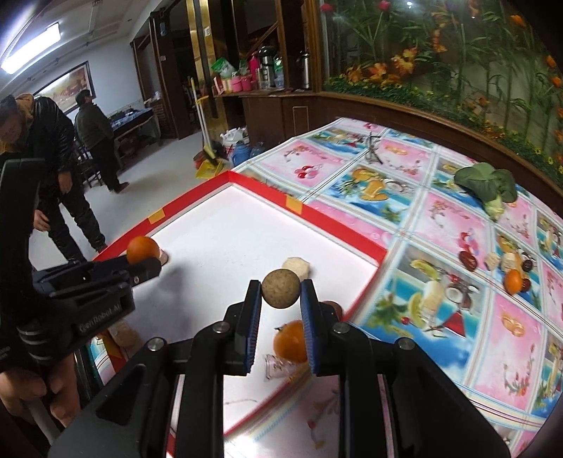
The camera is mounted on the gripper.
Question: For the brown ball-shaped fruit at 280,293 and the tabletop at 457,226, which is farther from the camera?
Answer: the tabletop

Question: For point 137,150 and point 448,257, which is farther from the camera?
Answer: point 137,150

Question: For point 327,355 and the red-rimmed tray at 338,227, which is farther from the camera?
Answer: the red-rimmed tray at 338,227

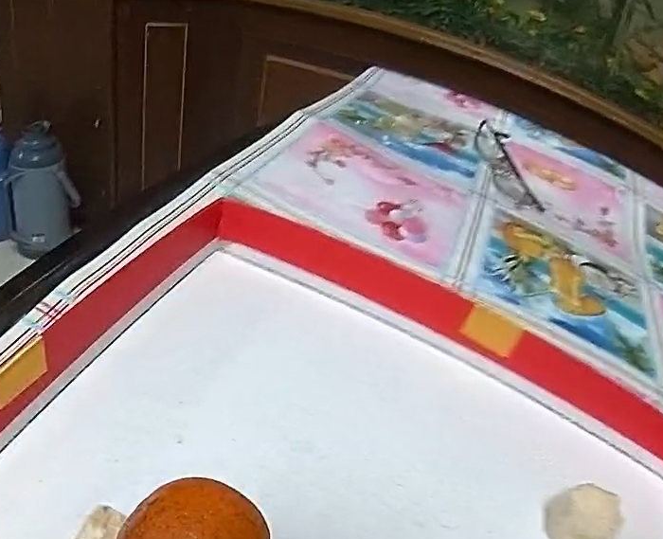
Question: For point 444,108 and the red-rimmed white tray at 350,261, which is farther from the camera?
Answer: point 444,108

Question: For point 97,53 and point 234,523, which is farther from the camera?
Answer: point 97,53

